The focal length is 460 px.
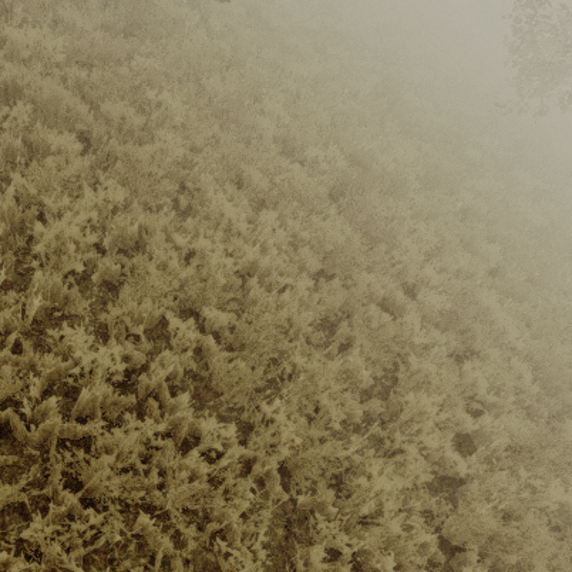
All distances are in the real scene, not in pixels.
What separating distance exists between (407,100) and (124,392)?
37.7 feet

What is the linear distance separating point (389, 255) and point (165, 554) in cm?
512

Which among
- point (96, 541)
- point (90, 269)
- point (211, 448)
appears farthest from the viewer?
point (90, 269)

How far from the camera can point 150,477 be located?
314 cm

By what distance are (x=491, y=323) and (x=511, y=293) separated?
1977 millimetres

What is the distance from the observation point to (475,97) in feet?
60.8

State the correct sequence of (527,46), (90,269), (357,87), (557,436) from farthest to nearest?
(527,46)
(357,87)
(557,436)
(90,269)

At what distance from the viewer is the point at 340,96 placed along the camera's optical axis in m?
11.5

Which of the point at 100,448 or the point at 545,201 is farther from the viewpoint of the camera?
the point at 545,201

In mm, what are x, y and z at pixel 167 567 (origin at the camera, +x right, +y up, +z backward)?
(-872, -2064, -3055)

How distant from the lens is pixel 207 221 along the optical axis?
5.48 metres

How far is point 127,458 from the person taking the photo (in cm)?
320

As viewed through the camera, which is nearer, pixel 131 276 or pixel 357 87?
pixel 131 276

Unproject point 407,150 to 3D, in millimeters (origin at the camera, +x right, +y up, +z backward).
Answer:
(2547, 2872, -10676)

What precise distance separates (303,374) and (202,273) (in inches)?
59.3

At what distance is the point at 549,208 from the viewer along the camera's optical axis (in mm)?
11926

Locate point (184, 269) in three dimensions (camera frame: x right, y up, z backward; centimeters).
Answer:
(-108, 16, -469)

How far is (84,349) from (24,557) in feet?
5.13

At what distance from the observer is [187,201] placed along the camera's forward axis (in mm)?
6056

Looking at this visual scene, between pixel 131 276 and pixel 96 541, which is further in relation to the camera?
pixel 131 276

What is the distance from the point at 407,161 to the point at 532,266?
3171 millimetres

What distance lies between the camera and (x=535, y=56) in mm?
15154

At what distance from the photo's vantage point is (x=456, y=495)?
497 cm
